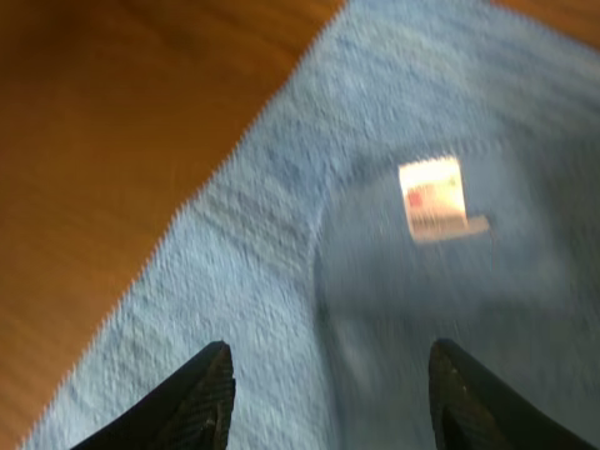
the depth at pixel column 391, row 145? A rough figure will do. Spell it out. six inches
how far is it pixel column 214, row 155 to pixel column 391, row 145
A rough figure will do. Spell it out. three inches
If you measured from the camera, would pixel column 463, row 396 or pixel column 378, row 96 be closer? pixel column 463, row 396
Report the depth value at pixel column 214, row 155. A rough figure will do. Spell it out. six inches
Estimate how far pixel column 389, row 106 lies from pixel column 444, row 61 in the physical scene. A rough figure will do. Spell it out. one inch
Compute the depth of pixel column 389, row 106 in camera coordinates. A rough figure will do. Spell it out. six inches
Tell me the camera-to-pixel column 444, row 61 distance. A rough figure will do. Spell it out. six inches
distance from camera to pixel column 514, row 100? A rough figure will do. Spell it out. six inches
